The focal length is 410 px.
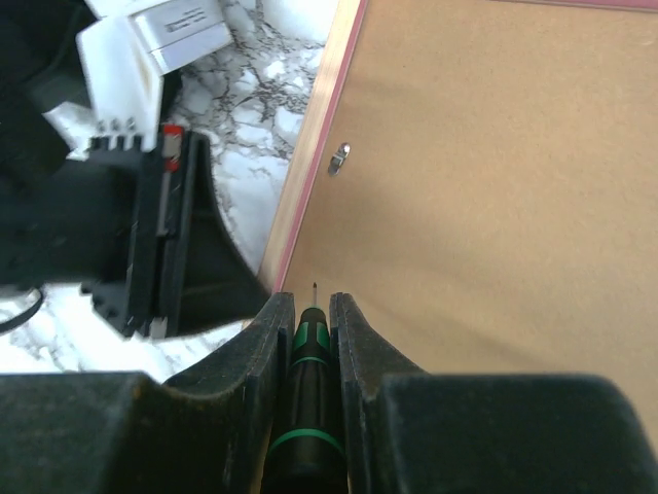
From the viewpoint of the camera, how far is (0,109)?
0.464 feet

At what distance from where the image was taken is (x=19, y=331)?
39.0cm

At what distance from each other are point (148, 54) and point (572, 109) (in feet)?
0.691

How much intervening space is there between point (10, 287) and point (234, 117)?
0.637ft

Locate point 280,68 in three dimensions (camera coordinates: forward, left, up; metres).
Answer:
(0.290, 0.037, 0.130)

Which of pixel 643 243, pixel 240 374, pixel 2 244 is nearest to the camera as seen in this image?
pixel 240 374

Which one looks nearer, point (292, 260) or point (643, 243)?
point (643, 243)

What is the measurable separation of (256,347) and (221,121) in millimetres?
256

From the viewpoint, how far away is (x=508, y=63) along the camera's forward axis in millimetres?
230

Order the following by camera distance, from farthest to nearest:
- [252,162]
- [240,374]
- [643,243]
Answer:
1. [252,162]
2. [643,243]
3. [240,374]

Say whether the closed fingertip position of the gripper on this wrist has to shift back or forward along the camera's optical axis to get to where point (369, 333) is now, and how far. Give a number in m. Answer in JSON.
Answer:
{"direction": "back", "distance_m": 0.048}

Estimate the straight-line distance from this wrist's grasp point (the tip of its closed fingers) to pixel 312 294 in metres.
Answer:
0.115

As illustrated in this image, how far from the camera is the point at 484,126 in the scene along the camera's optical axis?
231mm

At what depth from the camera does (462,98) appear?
23.8 cm

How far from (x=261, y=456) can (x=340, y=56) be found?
255mm

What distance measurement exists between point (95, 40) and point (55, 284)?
0.348 feet

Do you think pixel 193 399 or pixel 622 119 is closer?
pixel 193 399

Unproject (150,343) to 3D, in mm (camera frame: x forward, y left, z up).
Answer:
(327, 148, -77)

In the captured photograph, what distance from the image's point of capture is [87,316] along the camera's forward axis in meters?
0.355

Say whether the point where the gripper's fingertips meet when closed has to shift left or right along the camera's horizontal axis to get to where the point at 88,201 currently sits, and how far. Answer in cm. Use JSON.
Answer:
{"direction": "left", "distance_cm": 9.3}

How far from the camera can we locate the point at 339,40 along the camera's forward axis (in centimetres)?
26.8

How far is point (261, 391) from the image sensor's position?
2.71 inches

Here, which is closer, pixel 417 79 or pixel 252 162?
pixel 417 79

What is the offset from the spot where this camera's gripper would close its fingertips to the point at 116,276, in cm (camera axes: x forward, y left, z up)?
(3.1, 9.1, 0.8)

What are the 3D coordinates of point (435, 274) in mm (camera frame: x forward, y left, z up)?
(235, -60, -15)

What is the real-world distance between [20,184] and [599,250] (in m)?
0.260

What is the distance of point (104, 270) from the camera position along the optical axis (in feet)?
0.573
